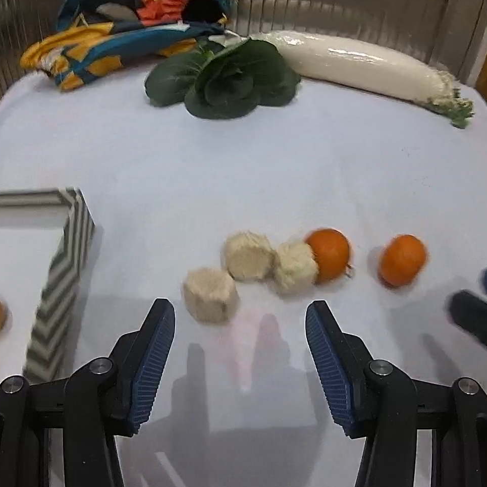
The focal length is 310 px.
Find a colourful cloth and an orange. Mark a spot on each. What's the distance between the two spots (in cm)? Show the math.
Colourful cloth: at (112, 14), depth ≈ 38.6 cm
Orange: at (331, 247), depth ≈ 16.6 cm
Difference across the image ≈ 44.9 cm
Depth difference = 38.6 - 16.6 = 22.0 cm
Straight-line distance = sqrt(difference across the image^2 + depth difference^2) = sqrt(44.9^2 + 22.0^2) = 50.0 cm
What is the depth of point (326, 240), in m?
0.17
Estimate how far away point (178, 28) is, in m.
0.35
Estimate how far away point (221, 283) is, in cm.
16.0
